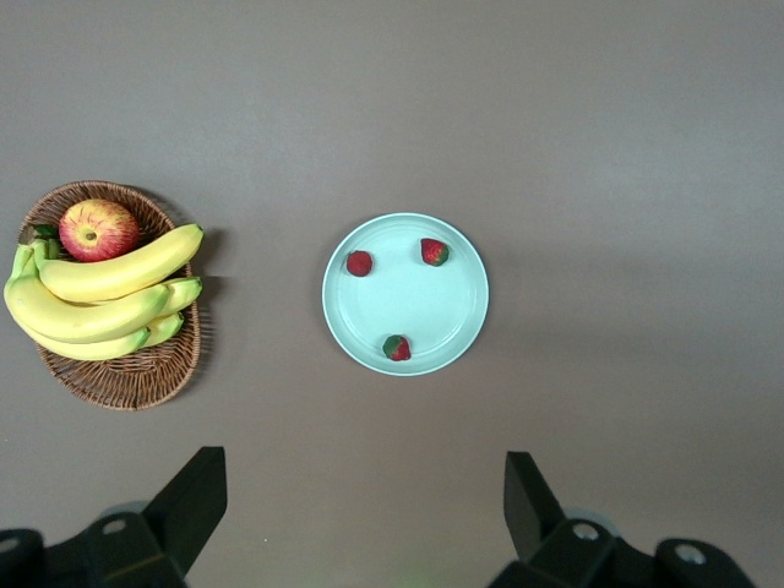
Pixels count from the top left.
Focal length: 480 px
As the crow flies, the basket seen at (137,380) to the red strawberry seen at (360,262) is 33 cm.
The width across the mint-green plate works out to 20 cm.
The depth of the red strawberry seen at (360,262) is 56 cm.
